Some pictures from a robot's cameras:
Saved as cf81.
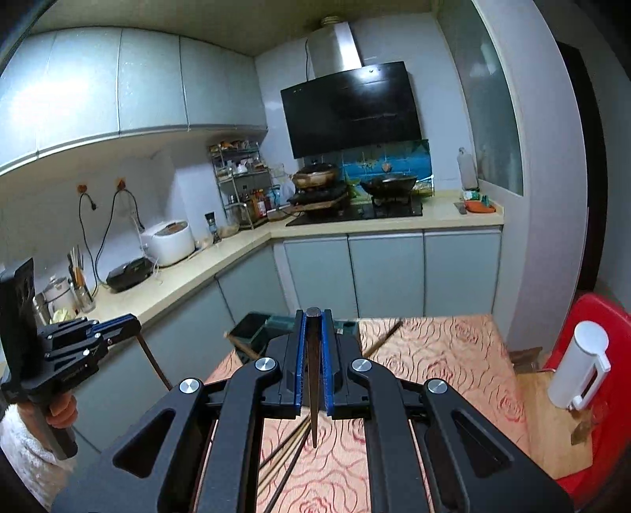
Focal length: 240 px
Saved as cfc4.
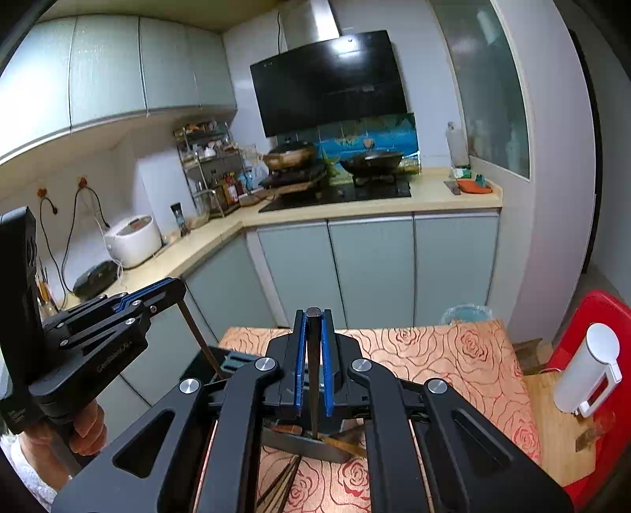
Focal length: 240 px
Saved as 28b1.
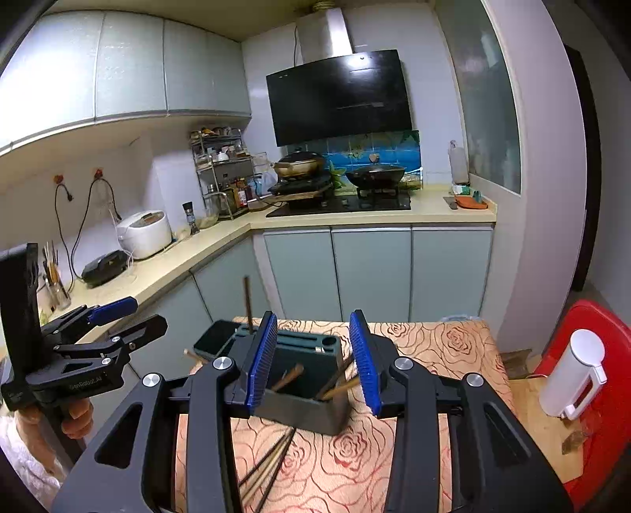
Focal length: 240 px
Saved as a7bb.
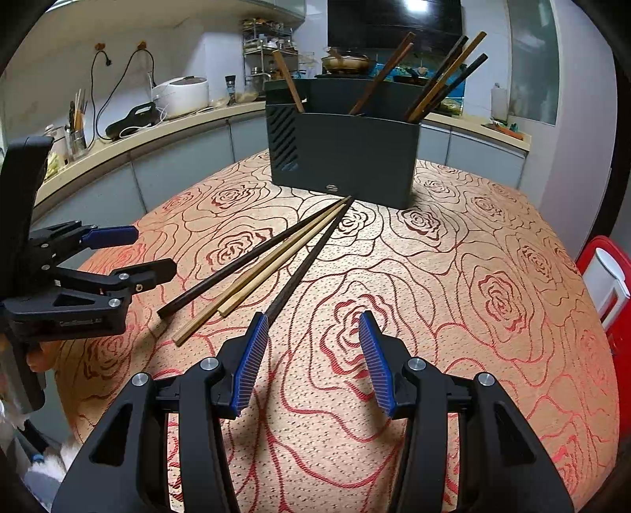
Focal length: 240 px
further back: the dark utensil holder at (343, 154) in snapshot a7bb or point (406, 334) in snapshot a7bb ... The dark utensil holder at (343, 154) in snapshot a7bb.
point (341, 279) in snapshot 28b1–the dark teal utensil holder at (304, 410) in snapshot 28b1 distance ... 94.3 cm.
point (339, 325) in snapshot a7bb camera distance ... 16.5 cm.
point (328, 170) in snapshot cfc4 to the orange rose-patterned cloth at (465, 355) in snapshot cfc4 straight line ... 134.7 cm.
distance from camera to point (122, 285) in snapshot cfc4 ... 76.8 cm.
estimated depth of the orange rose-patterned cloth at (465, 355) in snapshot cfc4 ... 36.5 cm.
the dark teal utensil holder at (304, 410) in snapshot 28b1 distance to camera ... 28.4 cm.
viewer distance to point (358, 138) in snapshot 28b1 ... 137.9 cm.
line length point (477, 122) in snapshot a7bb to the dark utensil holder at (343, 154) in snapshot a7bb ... 149.4 cm.
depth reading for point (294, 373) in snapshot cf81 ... 7.8 cm.
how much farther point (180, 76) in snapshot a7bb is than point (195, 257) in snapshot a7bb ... 72.8 cm.
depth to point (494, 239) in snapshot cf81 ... 86.9 cm.
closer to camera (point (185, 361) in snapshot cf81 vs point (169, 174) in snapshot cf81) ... Point (185, 361) in snapshot cf81.
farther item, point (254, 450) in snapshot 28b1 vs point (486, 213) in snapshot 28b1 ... Point (486, 213) in snapshot 28b1.
